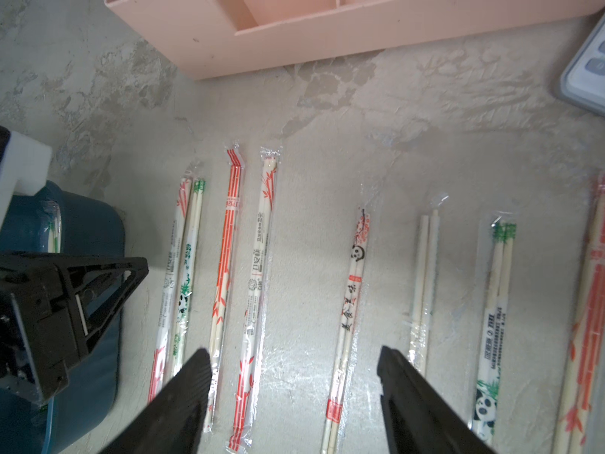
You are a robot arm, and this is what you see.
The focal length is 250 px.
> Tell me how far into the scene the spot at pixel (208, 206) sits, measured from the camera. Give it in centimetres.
25.2 centimetres
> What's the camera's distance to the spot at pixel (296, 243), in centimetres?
22.1 centimetres
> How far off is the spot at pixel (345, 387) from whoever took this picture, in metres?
0.198 metres
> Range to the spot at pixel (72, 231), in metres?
0.223 metres
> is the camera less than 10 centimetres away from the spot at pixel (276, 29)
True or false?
False
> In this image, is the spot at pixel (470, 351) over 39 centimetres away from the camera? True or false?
False
